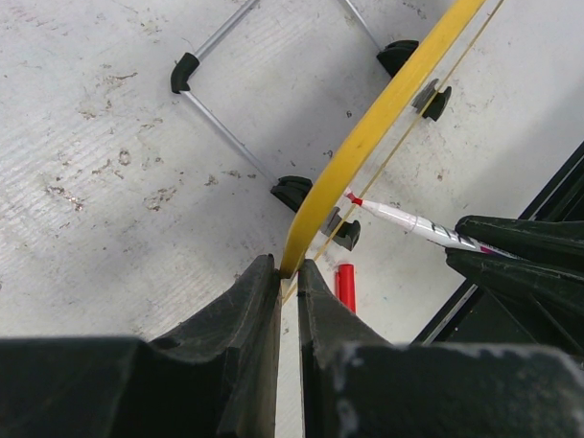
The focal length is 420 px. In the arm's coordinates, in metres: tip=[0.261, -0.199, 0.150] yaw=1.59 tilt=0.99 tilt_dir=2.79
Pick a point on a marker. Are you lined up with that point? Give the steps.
Marker: at (415, 223)
Where the gripper would land if it went straight down: (194, 246)
Error right in the image ≈ 0.083 m
Error up in the image ≈ 0.015 m
Image right, in the arm's axes = (cos(yaw), sin(yaw)) = (cos(1.59), sin(1.59)) = (-0.019, 1.000)
Image up, in the arm's axes = (-sin(yaw), cos(yaw)) = (-1.000, -0.019)
Move = error right * image right + error up * image up = 0.083 * (-0.019, 1.000) + 0.015 * (-1.000, -0.019) = (-0.017, 0.083) m
Goal = tip + move = (0.261, -0.199) + (-0.017, 0.083) = (0.244, -0.116) m
Distance to move = sqrt((-0.017)^2 + 0.083^2) = 0.085 m
Lined up (within 0.02 m)? 0.085 >= 0.02, so no
